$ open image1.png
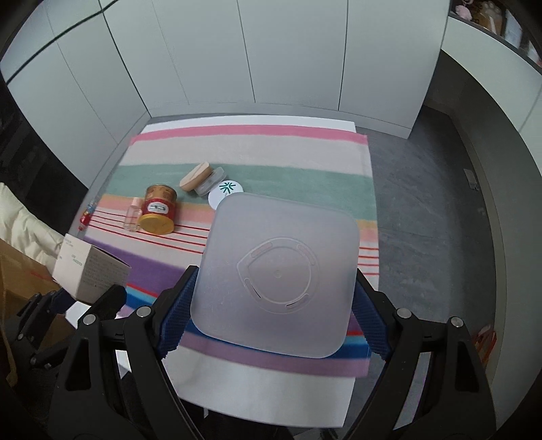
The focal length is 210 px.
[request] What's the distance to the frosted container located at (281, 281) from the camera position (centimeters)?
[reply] 10.1
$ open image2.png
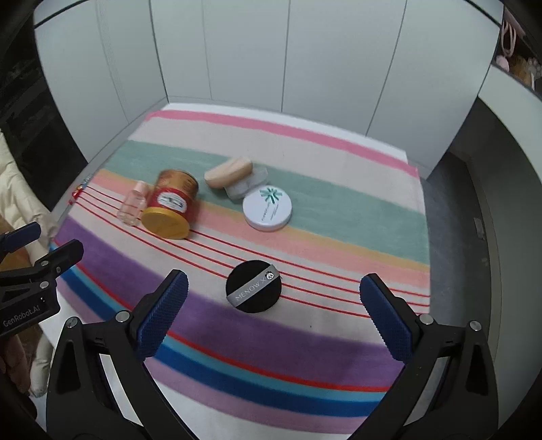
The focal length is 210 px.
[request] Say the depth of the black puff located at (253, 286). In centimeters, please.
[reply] 18.8
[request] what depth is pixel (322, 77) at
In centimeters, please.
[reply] 80.0
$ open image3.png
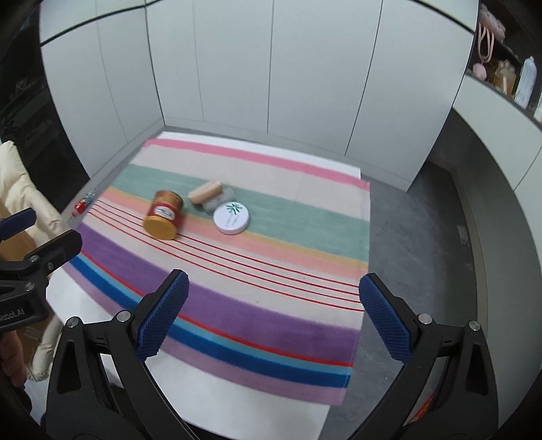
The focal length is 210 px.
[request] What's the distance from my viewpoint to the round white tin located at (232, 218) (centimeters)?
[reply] 32.5
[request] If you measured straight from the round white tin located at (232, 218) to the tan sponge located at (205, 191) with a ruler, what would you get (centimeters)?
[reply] 6.5
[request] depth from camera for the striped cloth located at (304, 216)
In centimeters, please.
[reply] 35.4
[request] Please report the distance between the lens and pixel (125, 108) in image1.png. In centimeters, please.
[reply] 105.4
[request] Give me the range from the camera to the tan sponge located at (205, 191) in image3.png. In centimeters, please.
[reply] 33.2
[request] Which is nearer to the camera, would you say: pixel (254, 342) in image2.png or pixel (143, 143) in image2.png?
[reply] pixel (254, 342) in image2.png
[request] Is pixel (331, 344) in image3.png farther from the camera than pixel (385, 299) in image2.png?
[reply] Yep.
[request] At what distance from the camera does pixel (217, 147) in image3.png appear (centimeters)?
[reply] 46.7
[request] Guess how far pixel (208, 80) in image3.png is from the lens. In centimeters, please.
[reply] 102.0
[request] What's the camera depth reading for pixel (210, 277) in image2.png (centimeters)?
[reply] 20.5
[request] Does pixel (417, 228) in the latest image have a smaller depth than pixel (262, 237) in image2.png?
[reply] Nope.
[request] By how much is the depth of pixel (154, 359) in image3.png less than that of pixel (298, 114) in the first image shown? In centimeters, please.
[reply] 89.3
